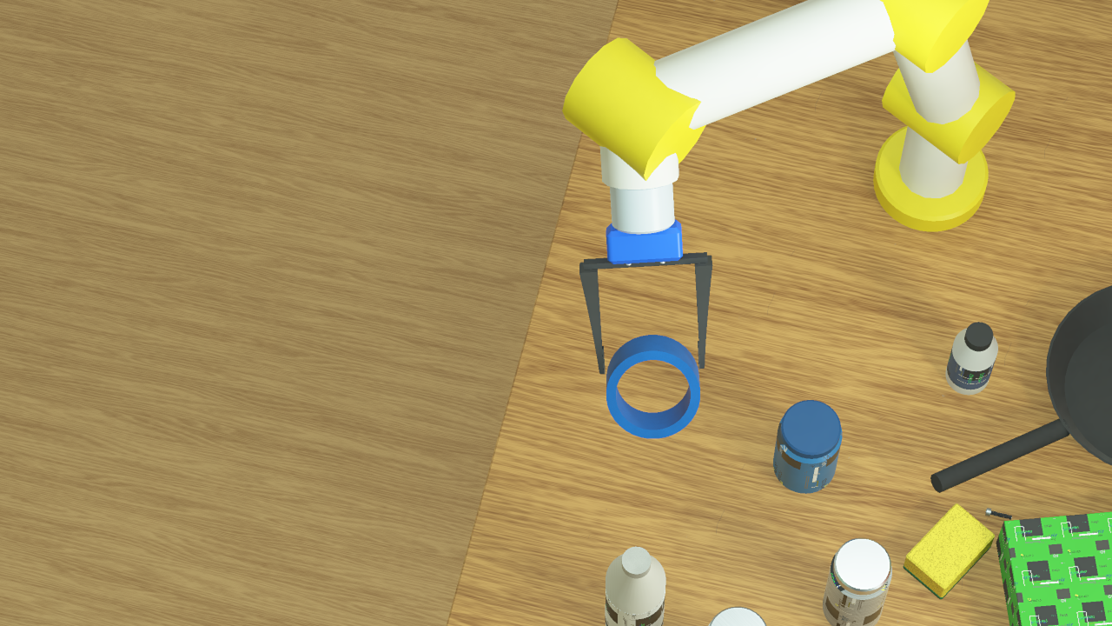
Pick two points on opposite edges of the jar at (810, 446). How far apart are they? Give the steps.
True size ≈ 6.8 cm
Edge pixels: (776, 440), (838, 452)
Apparent size = sqrt((838 - 776)^2 + (452 - 440)^2) = 63 px
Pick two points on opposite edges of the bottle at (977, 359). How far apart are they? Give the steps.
True size ≈ 4.7 cm
Edge pixels: (951, 351), (993, 364)
Apparent size = sqrt((993 - 951)^2 + (364 - 351)^2) = 44 px
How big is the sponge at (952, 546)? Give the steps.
True size ≈ 9.3 cm
Edge pixels: (919, 582), (977, 520)
Apparent size = sqrt((977 - 919)^2 + (582 - 520)^2) = 85 px
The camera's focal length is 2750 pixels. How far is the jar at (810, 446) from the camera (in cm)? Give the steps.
Distance from the camera = focal length * true size / apparent size = 2750 * 6.8 / 63 = 296.8 cm
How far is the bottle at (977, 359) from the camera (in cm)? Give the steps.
Distance from the camera = focal length * true size / apparent size = 2750 * 4.7 / 44 = 293.8 cm
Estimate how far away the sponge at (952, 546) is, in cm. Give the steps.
Distance from the camera = focal length * true size / apparent size = 2750 * 9.3 / 85 = 300.9 cm
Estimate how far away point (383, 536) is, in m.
3.69
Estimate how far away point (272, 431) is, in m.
3.75
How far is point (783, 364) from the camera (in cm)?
311.4
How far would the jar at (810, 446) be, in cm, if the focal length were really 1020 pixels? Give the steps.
Distance from the camera = focal length * true size / apparent size = 1020 * 6.8 / 63 = 110.1 cm
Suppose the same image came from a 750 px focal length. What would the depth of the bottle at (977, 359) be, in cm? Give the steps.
Distance from the camera = focal length * true size / apparent size = 750 * 4.7 / 44 = 80.1 cm
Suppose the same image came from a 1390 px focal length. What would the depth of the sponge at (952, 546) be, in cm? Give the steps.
Distance from the camera = focal length * true size / apparent size = 1390 * 9.3 / 85 = 152.1 cm
